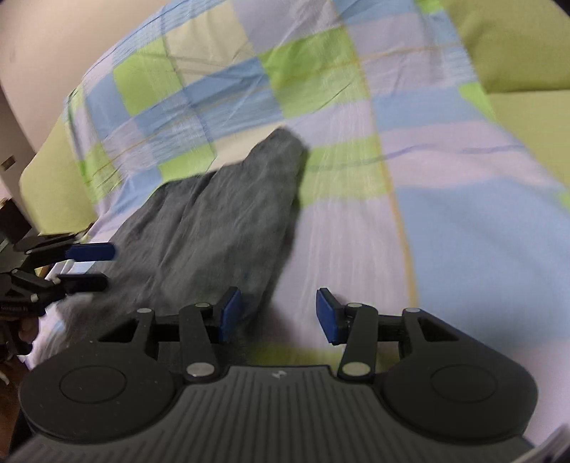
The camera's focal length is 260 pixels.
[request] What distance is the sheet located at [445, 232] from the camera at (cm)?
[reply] About 15.3 cm
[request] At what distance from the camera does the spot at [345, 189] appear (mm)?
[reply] About 243 mm
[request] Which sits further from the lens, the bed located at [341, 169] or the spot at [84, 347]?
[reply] The bed located at [341, 169]
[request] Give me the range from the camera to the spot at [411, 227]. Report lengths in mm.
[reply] About 172 mm
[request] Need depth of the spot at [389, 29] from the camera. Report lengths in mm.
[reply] About 315 mm
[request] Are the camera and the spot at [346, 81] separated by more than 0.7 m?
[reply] No
